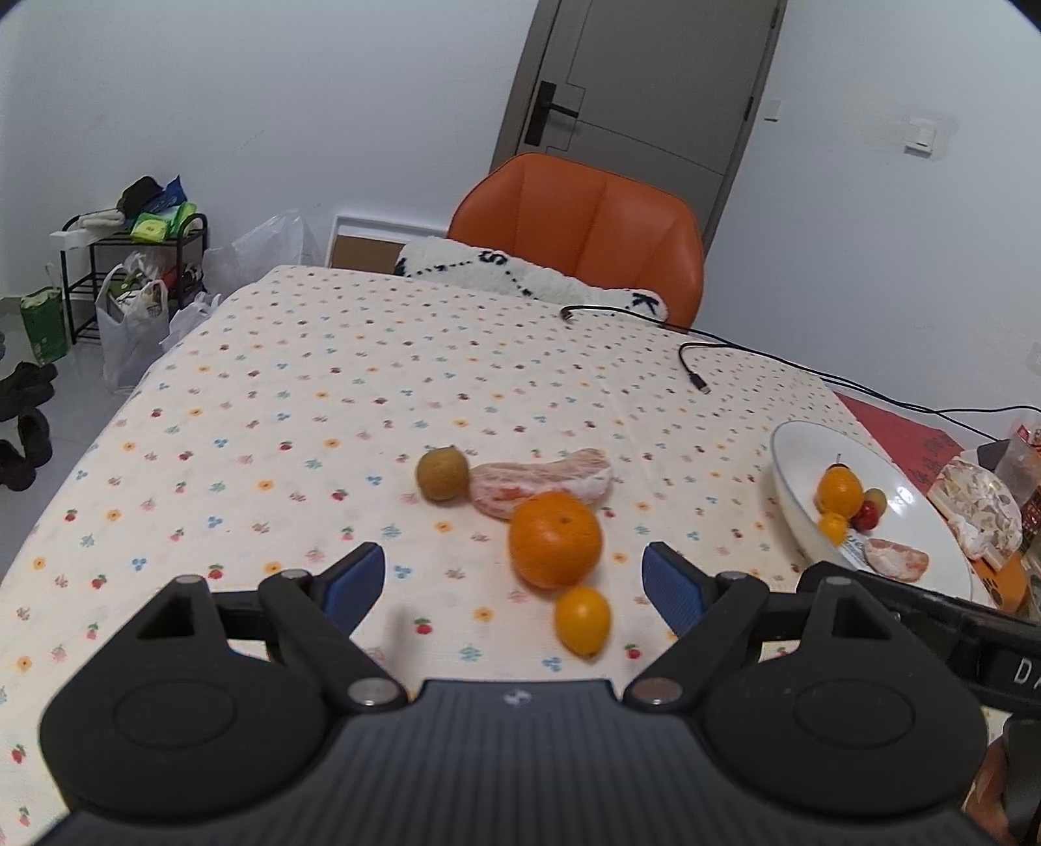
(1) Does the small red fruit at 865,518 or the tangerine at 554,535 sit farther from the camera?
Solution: the small red fruit
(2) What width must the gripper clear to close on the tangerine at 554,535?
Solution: ~3.9 centimeters
